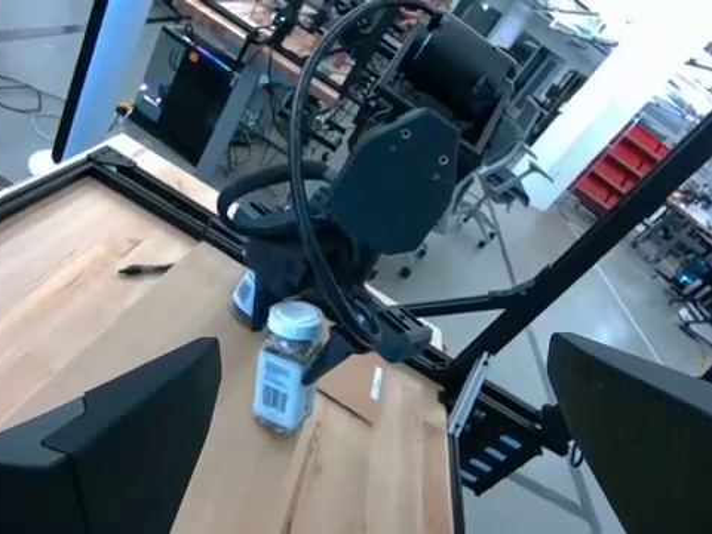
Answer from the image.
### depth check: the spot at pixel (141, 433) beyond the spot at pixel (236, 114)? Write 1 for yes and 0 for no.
0

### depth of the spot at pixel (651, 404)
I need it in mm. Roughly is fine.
77 millimeters

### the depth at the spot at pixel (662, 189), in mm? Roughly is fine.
667 millimeters

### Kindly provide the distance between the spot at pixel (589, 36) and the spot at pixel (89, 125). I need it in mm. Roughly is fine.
4620 millimeters

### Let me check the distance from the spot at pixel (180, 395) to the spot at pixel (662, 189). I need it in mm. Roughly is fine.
747 millimeters

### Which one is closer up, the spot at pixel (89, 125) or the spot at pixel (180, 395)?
the spot at pixel (180, 395)

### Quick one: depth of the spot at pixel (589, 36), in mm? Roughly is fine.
4648 millimeters

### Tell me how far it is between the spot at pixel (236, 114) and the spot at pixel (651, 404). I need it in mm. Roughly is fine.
2376 millimeters

